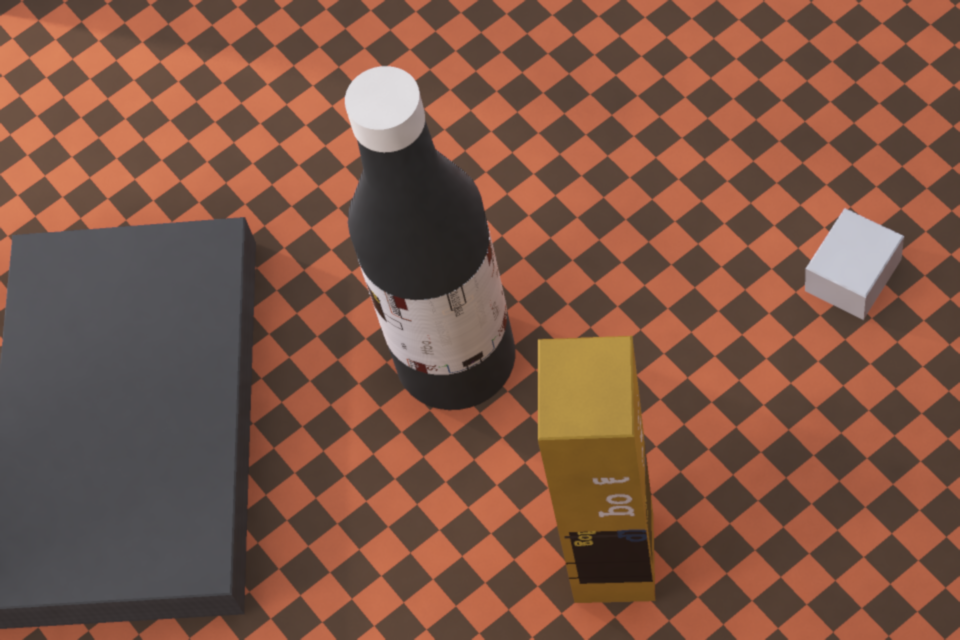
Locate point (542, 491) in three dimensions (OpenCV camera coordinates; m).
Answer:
(0.030, 0.082, 1.019)

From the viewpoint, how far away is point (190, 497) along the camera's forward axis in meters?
1.008

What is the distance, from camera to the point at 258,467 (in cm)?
104.2

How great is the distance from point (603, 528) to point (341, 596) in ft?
0.520

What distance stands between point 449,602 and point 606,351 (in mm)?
207

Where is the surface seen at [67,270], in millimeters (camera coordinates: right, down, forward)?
(-207, -25, 1073)

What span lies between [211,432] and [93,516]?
0.068 meters

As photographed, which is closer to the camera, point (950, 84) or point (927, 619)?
point (927, 619)

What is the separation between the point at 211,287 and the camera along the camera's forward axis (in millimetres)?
1059

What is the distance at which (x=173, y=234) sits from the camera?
3.530 ft

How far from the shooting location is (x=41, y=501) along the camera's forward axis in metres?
1.016

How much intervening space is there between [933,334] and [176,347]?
1.204ft

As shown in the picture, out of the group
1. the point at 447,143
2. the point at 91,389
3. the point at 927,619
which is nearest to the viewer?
the point at 927,619

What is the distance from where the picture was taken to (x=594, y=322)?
1.057 meters

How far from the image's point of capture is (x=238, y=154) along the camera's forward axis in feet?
3.698

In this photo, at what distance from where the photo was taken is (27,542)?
100.7cm

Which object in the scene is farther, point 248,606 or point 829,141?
point 829,141
